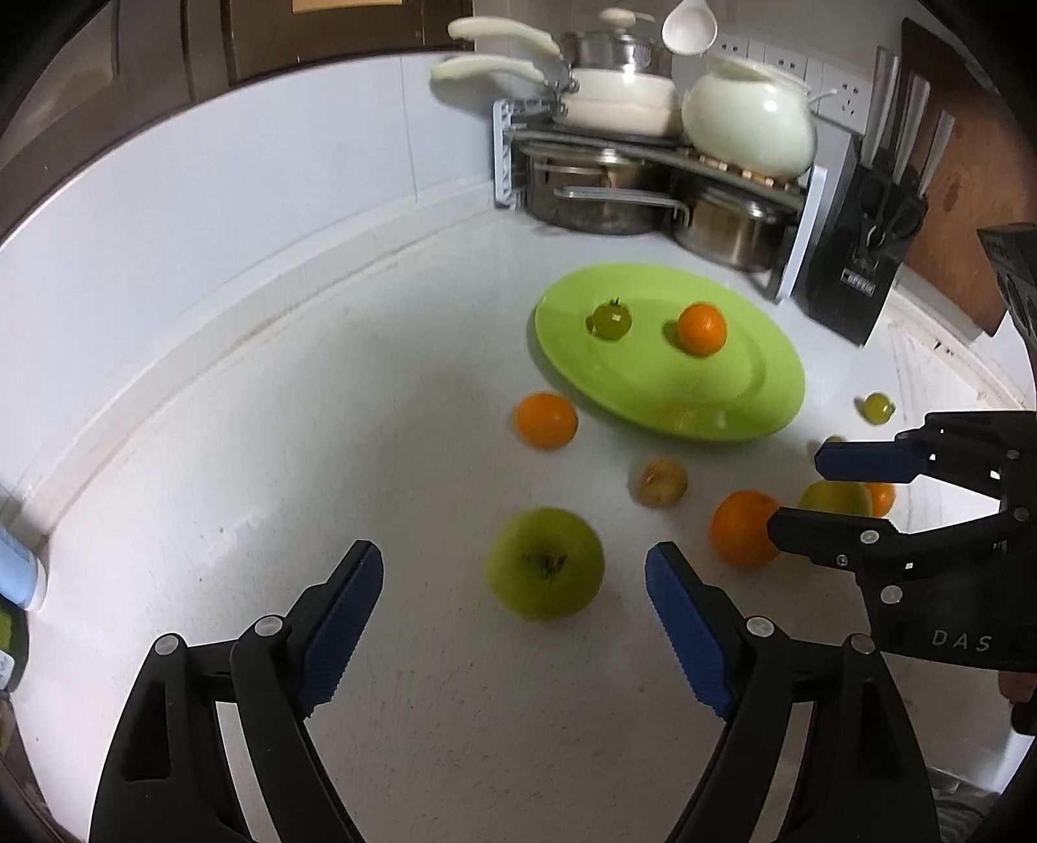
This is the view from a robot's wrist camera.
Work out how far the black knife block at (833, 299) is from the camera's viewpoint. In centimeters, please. 30.9 cm
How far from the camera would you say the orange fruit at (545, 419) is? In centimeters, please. 21.9 cm
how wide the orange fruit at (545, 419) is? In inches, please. 1.4 in
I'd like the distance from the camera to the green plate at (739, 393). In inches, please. 10.1 in
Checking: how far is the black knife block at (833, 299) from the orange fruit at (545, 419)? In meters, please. 0.370 m
